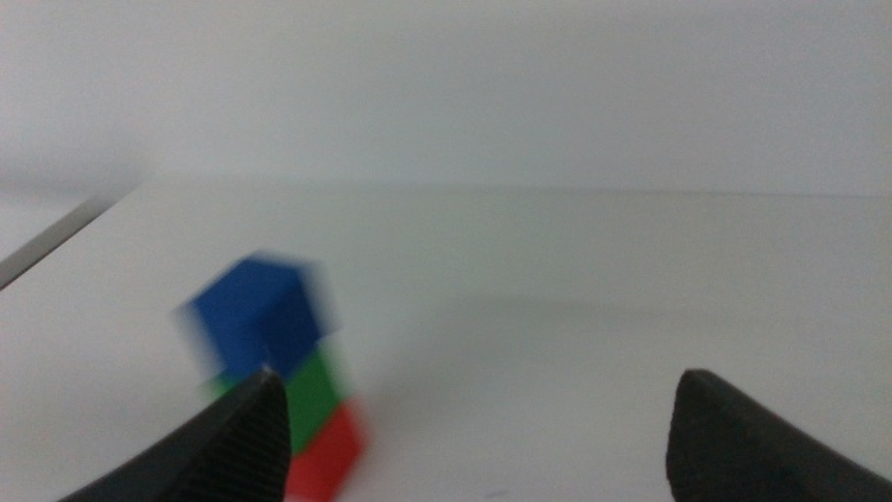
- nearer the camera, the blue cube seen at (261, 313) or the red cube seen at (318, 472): blue cube
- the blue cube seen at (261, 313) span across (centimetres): 5.6
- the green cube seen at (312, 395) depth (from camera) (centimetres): 37.6
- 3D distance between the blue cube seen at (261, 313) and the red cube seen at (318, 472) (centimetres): 12.2
